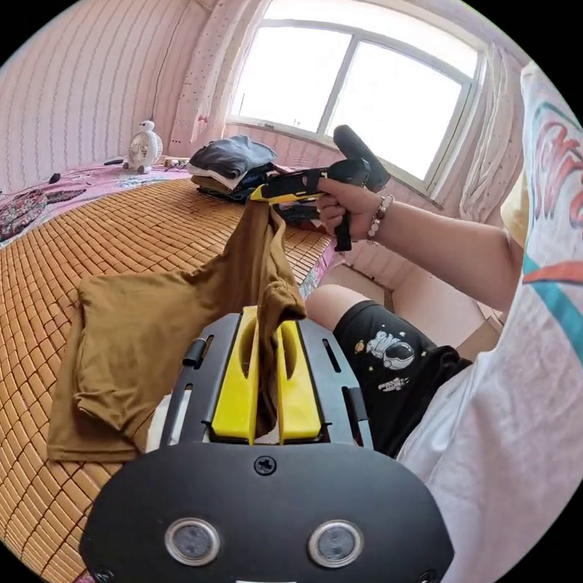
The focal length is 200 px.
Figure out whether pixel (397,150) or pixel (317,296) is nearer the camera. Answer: pixel (317,296)
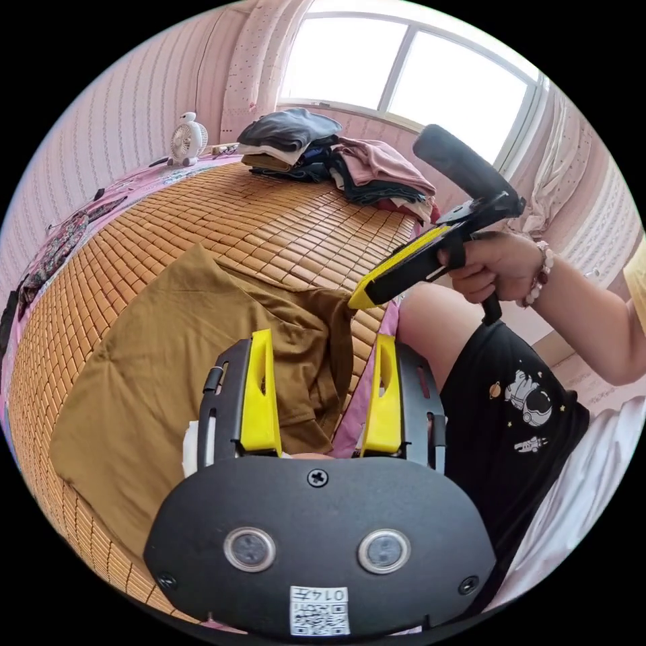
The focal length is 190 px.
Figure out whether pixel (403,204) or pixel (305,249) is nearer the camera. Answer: pixel (305,249)
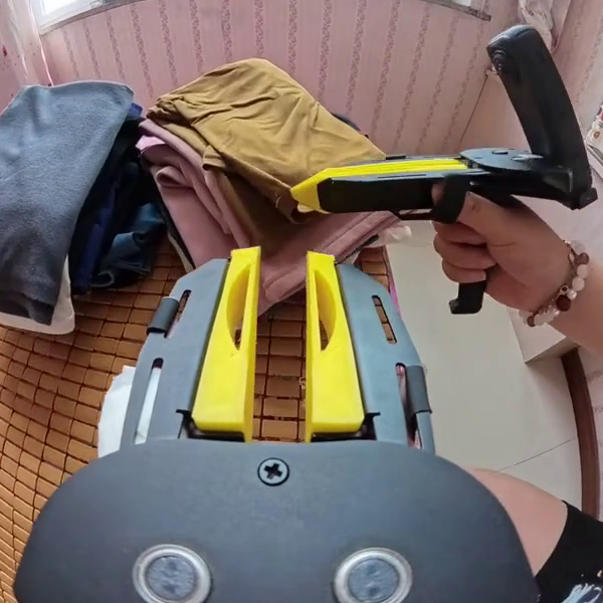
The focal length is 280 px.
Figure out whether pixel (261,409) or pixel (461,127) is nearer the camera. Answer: pixel (261,409)
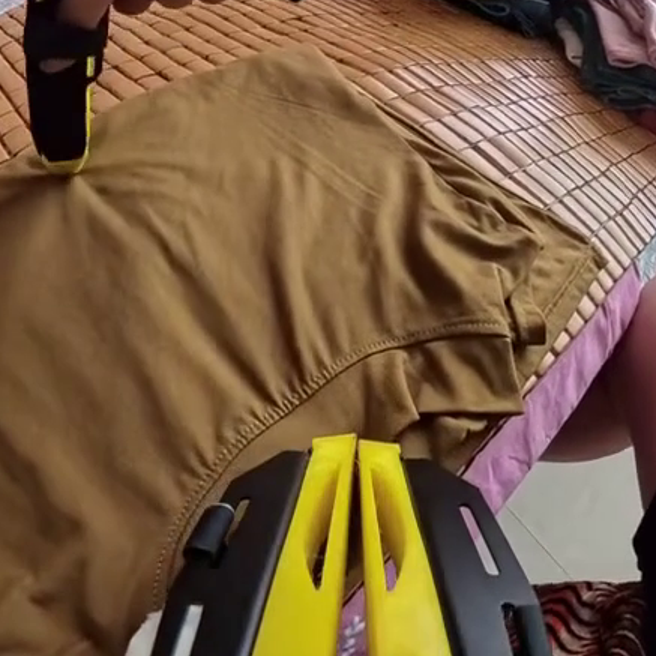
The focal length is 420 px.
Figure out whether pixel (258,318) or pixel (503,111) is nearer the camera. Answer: pixel (258,318)
